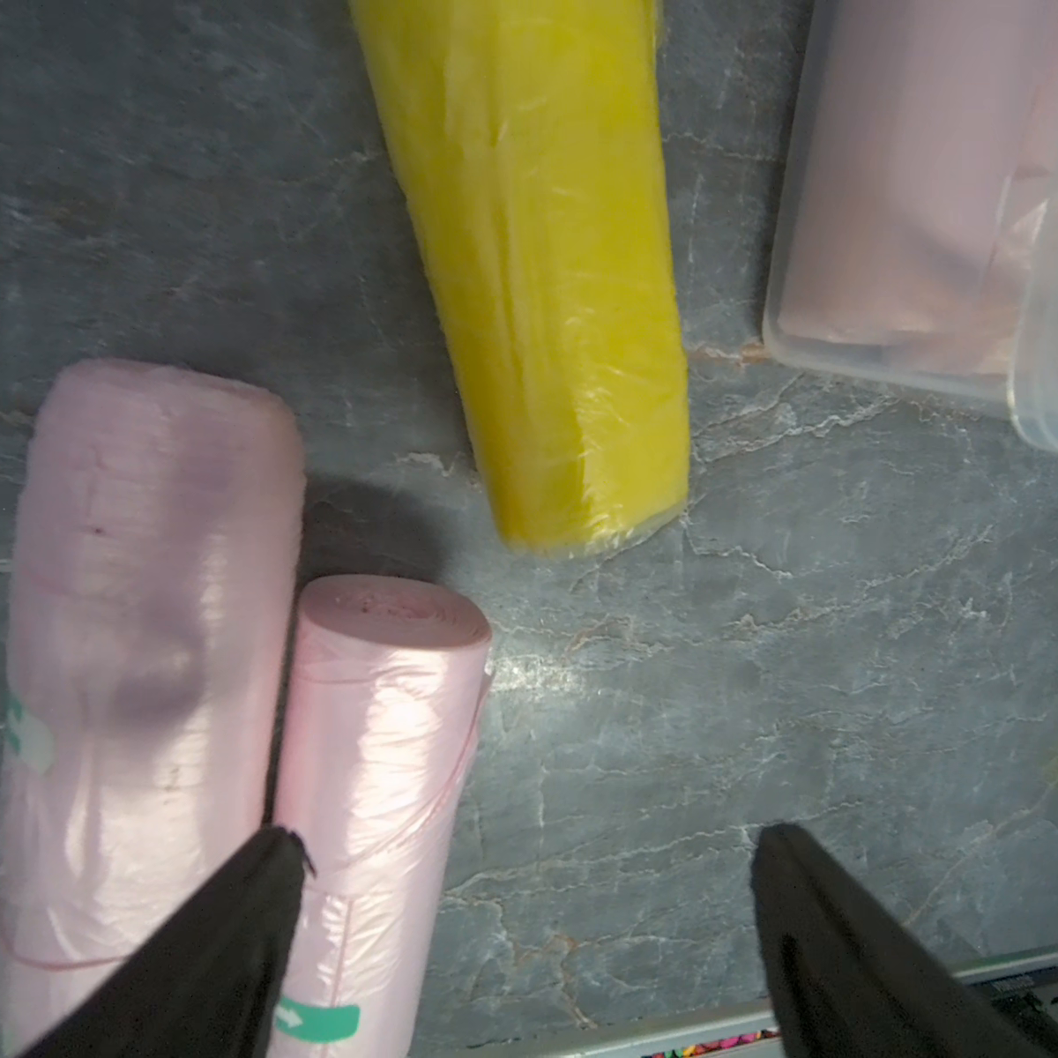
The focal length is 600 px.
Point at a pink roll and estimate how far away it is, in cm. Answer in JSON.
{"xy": [390, 641], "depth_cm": 13.1}
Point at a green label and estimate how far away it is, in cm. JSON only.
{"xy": [308, 1023], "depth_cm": 14.6}
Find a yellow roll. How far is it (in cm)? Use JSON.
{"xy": [513, 85], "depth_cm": 10.1}
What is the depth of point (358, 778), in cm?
13.5
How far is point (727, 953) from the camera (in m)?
0.267
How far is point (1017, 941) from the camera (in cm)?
37.3
